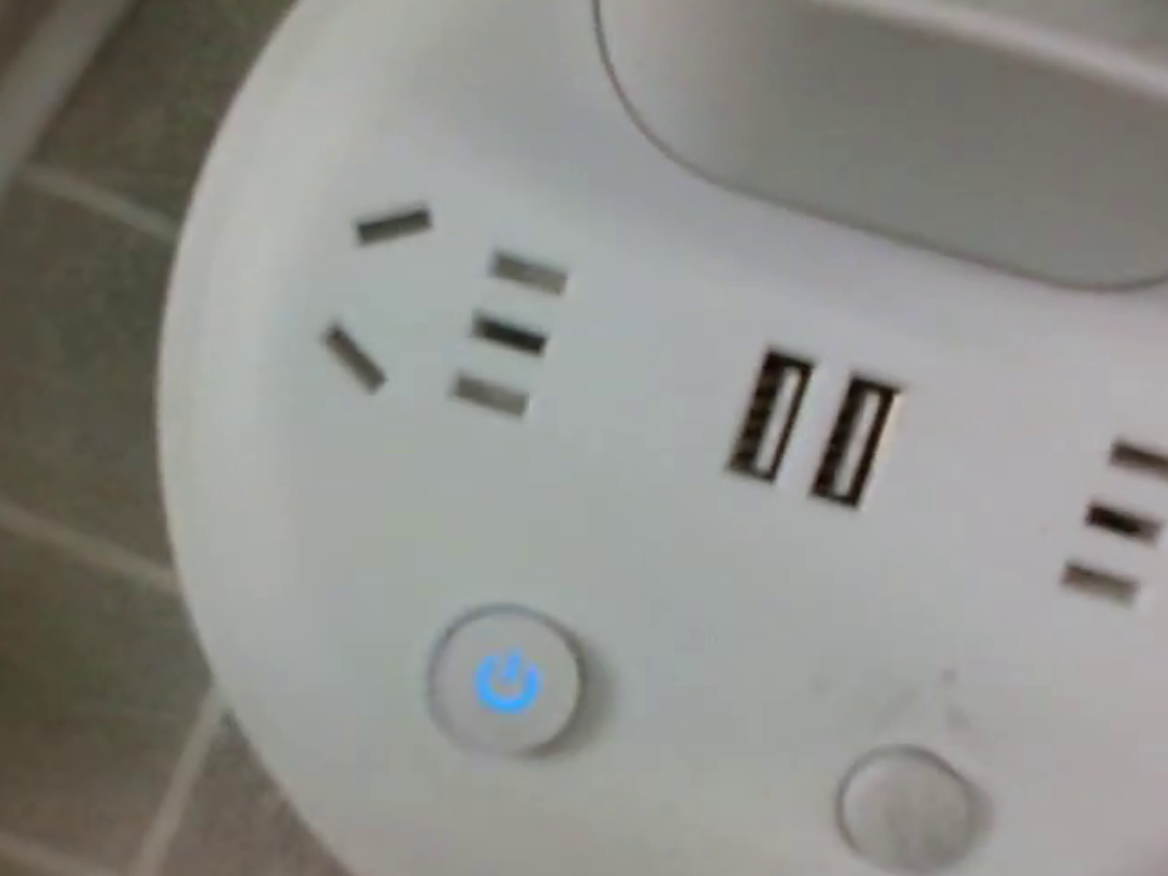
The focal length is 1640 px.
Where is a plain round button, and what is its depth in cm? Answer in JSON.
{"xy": [905, 806], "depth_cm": 16.9}
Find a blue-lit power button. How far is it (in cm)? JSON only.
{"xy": [506, 686], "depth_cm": 16.9}
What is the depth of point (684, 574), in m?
0.17
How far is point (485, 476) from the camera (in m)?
0.17
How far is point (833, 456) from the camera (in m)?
0.17
